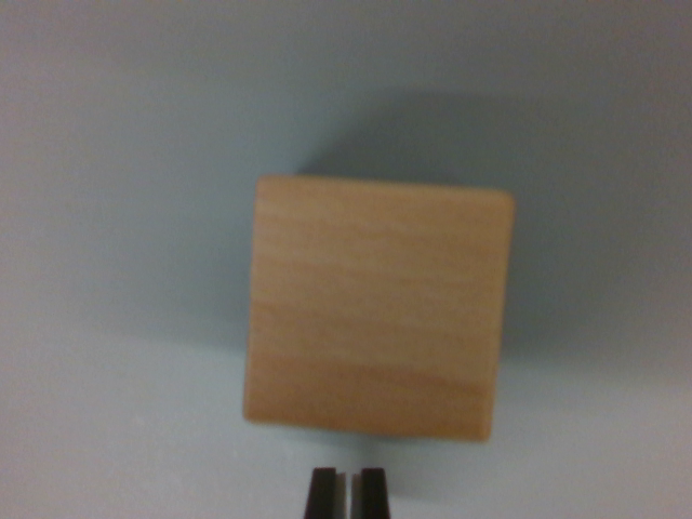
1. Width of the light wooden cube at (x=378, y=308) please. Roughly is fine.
0.04 meters
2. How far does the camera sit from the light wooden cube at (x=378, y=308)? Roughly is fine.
0.11 meters
